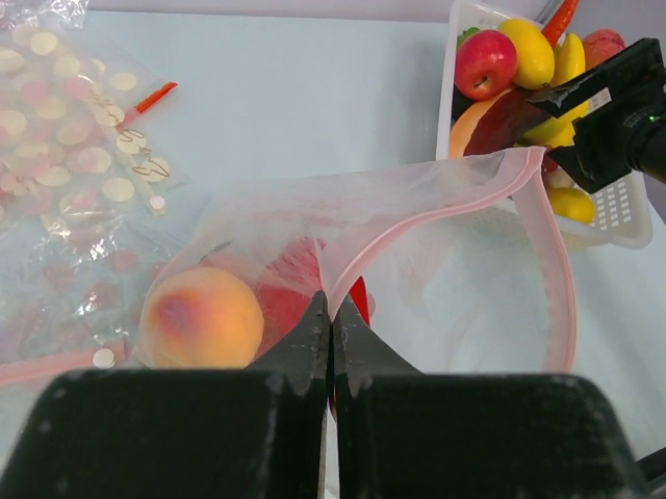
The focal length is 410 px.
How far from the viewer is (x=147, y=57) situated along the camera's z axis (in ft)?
1.642

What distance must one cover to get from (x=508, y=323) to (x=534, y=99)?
25.1 centimetres

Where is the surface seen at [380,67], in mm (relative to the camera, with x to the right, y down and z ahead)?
(68, -268, 611)

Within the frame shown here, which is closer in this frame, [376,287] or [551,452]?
[551,452]

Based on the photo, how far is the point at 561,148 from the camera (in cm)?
43.1

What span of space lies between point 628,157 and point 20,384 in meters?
0.557

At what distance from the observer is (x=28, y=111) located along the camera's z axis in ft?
1.364

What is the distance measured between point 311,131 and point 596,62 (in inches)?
15.78

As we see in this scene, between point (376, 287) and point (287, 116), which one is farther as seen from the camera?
point (287, 116)

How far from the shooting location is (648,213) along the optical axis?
0.469 m

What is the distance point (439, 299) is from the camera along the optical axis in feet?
1.507

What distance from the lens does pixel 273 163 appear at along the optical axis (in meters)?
0.483

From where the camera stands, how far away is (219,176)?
0.456 m

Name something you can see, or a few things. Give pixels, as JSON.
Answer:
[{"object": "pinkish-red zipper", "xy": [450, 211]}, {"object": "clear zip-top bag", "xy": [447, 282]}]

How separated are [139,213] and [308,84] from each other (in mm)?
285

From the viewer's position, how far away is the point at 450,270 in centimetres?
48.1

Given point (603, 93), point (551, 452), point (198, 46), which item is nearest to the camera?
point (551, 452)

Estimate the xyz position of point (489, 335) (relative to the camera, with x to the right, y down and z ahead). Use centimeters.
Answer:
(17.4, 10.0, 45.6)
